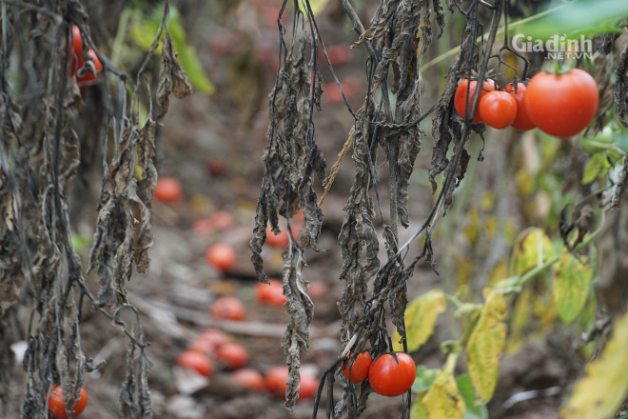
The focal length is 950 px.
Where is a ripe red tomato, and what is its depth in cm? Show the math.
Location: (562, 102)
Opposite edges: (525, 107), (598, 97)
Span in the image = sqrt((598 - 525)**2 + (107 - 97)**2) = 74 px
Real span ~ 5.6 cm
Depth = focal length * real span / span in the image = 950 * 5.6 / 74 = 71.9 cm
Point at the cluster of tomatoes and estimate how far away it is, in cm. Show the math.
Location: (534, 103)
Opposite edges: (454, 103), (598, 99)
Span in the image = sqrt((598 - 454)**2 + (103 - 99)**2) = 144 px
Real span ~ 11.0 cm
Depth = focal length * real span / span in the image = 950 * 11.0 / 144 = 72.6 cm
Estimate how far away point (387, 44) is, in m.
0.810
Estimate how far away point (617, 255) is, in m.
0.671
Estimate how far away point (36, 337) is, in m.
0.899
